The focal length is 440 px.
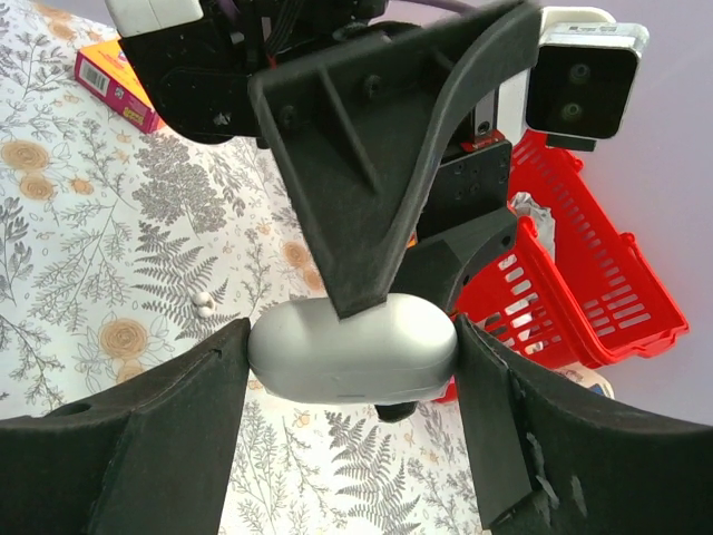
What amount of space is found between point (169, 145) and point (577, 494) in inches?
23.03

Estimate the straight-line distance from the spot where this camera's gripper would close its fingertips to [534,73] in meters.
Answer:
0.142

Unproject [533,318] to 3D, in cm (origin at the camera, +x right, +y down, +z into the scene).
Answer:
(18.1, 4.7, 44.8)

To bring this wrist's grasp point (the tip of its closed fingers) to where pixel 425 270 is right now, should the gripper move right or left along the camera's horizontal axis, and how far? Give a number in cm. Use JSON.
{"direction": "right", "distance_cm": 3.1}

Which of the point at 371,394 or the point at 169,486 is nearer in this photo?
the point at 169,486

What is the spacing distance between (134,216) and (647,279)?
0.671 metres

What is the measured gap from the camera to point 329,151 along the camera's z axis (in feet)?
0.440

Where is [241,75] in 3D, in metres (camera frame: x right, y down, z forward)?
(-0.058, -0.098, 0.217)

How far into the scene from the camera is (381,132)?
0.446 ft

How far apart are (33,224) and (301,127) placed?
381mm

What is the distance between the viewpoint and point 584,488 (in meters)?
0.061

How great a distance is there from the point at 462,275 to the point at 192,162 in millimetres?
463

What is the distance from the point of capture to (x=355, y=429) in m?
0.486

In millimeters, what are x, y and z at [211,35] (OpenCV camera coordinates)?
(-70, -114, 208)

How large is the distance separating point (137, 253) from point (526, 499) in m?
0.449

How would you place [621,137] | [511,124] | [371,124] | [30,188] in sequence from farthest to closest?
[621,137] > [30,188] > [511,124] > [371,124]

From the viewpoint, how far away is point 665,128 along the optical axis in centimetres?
61.2

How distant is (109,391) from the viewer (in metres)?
0.085

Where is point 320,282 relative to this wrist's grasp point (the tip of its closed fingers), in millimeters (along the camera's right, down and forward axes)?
(-46, -6, 424)

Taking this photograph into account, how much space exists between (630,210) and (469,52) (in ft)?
2.093

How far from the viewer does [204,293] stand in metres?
0.451

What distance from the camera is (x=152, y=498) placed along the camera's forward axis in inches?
2.90

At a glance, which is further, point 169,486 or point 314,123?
point 314,123

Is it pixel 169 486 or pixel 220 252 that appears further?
pixel 220 252

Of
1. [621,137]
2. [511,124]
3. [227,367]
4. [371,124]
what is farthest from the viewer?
[621,137]

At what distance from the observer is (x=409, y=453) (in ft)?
1.675

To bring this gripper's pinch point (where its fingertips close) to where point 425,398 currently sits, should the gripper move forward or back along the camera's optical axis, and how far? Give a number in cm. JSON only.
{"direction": "back", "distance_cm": 2.0}
